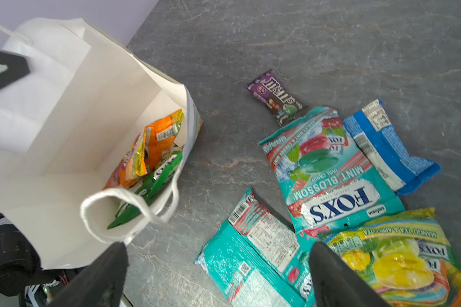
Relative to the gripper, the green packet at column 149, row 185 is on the left.
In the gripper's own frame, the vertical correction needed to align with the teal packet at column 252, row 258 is 18.4 centimetres down.
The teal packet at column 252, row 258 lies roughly 23.0 centimetres from the fingertips.
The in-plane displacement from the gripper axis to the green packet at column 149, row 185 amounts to 9.7 centimetres left and 12.1 centimetres down.
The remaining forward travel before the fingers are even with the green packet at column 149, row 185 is 18.9 centimetres.
